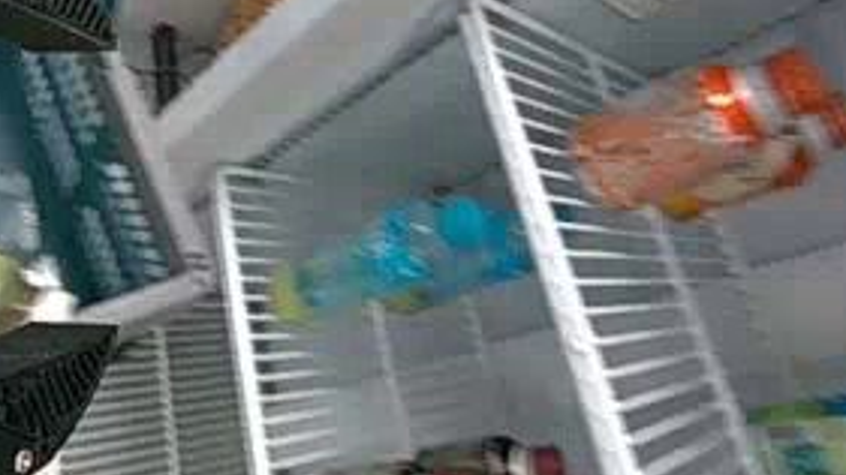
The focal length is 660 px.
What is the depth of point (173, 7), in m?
1.54
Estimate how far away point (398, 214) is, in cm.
48.6
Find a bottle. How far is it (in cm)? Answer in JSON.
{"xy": [684, 124], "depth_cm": 35.9}
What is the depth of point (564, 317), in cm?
33.9
